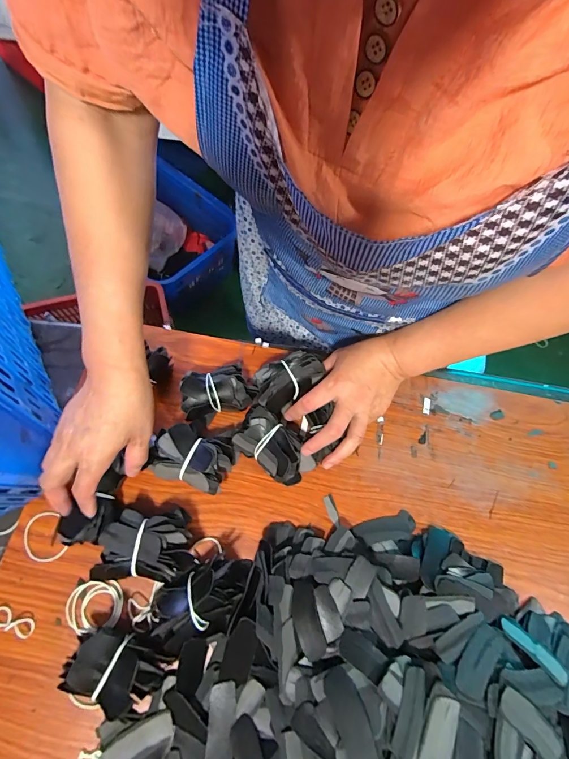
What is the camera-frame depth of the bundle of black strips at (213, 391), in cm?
45.3
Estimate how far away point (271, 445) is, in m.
0.405
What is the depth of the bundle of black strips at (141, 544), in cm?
38.4
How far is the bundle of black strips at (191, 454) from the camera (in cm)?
42.1
